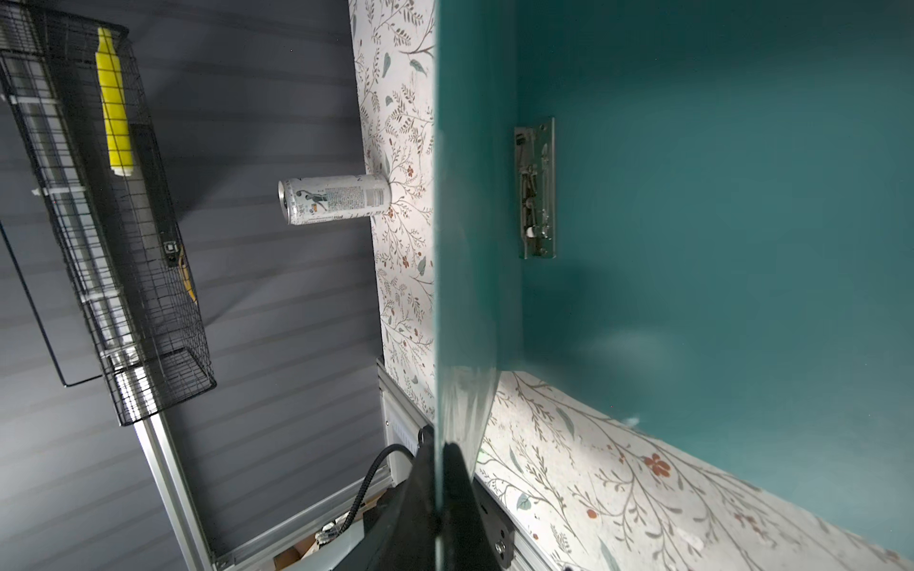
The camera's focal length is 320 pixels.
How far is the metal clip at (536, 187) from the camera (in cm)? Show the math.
Physical size ≈ 2.9 cm
Edge pixels: (517, 188), (555, 187)
Size in the image = √((555 - 517)² + (188 - 187)²) = 38 px
Depth = focal length · physical size / size in the image = 320 · 2.9 / 38 = 24.4 cm
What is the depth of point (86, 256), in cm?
40.1
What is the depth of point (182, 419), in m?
0.52
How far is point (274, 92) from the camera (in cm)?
49.2
